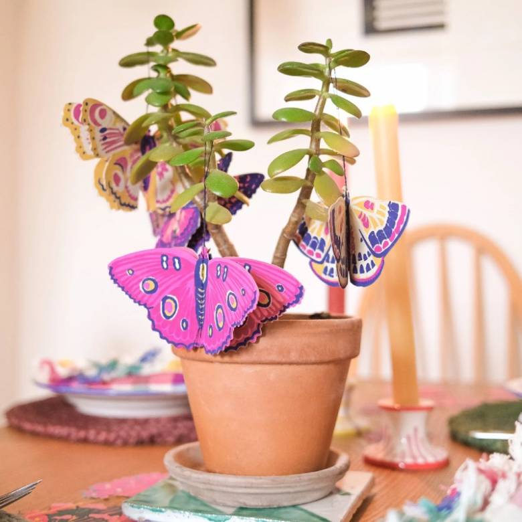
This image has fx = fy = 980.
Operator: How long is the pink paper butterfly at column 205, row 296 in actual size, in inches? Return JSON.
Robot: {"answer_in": 5.7}
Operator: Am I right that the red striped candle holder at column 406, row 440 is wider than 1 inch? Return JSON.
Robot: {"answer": true}
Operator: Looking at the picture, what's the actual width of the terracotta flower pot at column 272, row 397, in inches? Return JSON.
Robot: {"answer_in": 5.1}
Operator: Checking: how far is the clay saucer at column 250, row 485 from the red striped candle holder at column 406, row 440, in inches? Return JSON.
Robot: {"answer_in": 10.2}
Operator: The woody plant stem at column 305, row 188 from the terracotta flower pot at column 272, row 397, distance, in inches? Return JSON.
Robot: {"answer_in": 6.7}
